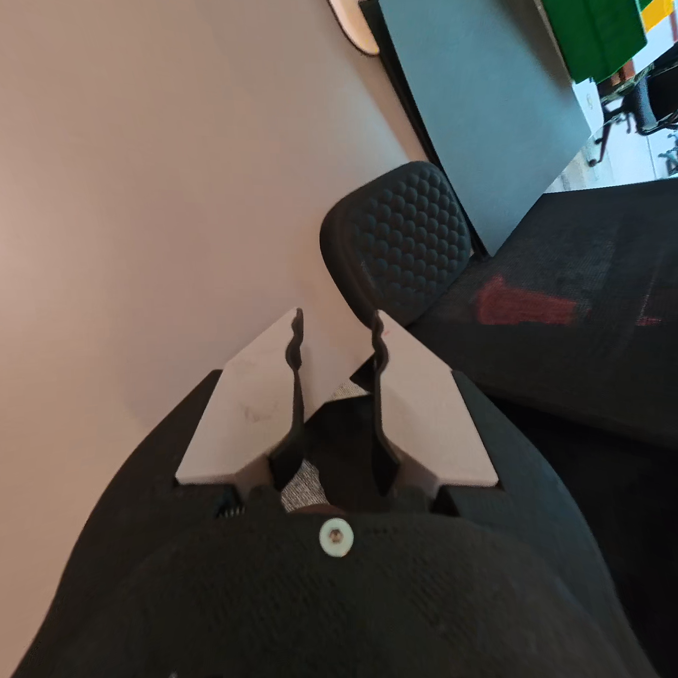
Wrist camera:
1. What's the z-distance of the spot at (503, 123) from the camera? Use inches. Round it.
15 in
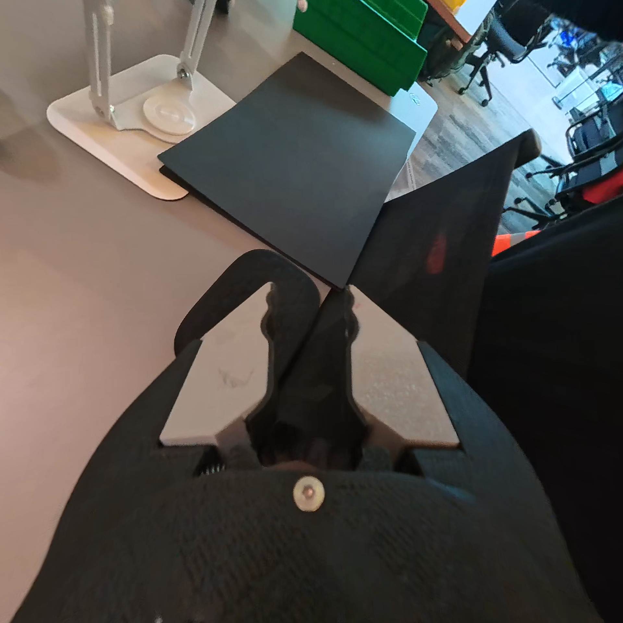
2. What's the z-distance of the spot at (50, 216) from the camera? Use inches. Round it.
11 in
